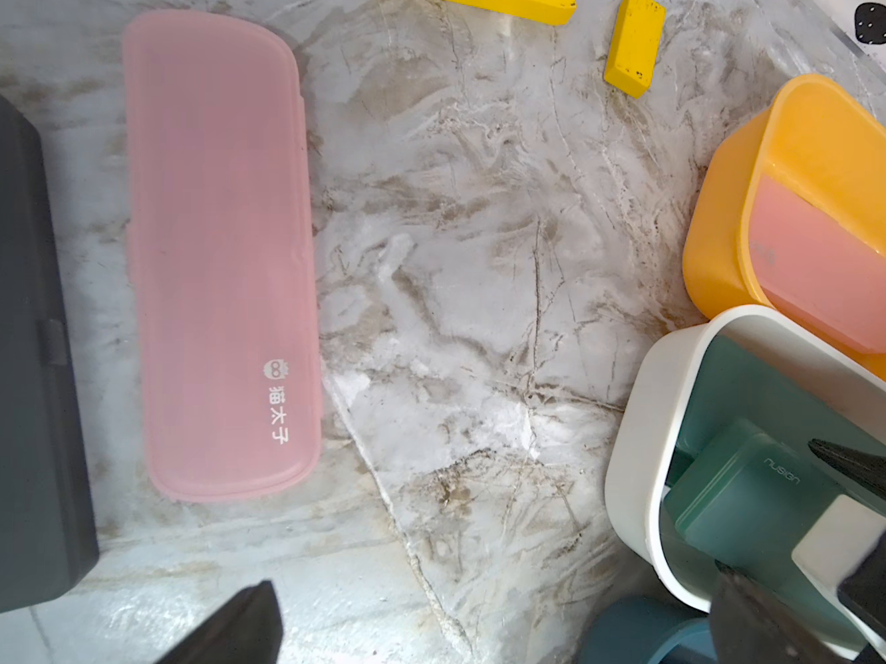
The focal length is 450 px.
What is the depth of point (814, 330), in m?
0.365
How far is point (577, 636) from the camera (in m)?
0.285
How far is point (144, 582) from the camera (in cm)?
21.0
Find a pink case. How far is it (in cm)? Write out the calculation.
Pixel: (221, 207)
Opposite edges: (205, 13), (236, 498)
Size in pixels = sqrt((236 - 205)^2 + (498 - 13)^2) = 486 px
Physical size ≈ 21.7 cm
Distance from the camera = focal length * physical size / size in pixels = 450 * 21.7 / 486 = 20.1 cm
